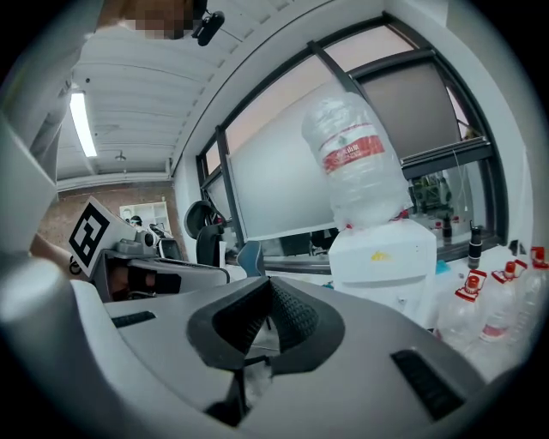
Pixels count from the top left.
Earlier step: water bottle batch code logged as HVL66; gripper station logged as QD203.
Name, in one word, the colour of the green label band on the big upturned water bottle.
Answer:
Red
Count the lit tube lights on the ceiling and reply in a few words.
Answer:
One light
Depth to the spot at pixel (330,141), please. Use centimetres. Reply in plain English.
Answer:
In camera coordinates, the spot at pixel (330,141) has a depth of 34.3 centimeters.
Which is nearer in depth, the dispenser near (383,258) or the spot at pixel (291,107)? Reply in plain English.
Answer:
The nearer to the camera, of the dispenser near (383,258) and the spot at pixel (291,107), is the dispenser near (383,258).
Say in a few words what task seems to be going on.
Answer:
Unclear, perhaps testing a gripper
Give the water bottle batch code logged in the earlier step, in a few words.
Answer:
HVL66
